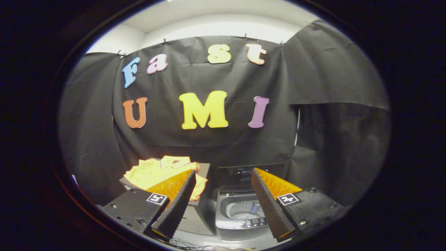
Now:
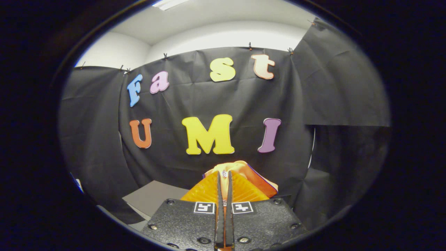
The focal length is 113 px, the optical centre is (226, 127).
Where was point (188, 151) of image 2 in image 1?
[183, 126]
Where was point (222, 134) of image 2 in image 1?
[217, 108]
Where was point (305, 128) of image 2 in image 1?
[290, 107]
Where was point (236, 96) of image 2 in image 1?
[229, 80]
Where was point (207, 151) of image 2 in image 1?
[202, 125]
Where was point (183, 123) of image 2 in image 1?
[180, 98]
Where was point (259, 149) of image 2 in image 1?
[249, 124]
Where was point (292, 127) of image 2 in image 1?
[278, 106]
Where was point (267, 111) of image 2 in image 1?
[257, 90]
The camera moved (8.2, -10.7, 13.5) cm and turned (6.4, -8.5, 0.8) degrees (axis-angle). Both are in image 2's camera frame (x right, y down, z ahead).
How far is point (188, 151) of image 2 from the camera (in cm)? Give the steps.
Same point in image 1: (183, 126)
Lens distortion: too large to triangulate
Estimated depth ~ 78.3 cm
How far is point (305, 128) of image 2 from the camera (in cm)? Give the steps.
Same point in image 1: (290, 107)
Lens distortion: too large to triangulate
Estimated depth ~ 64.1 cm
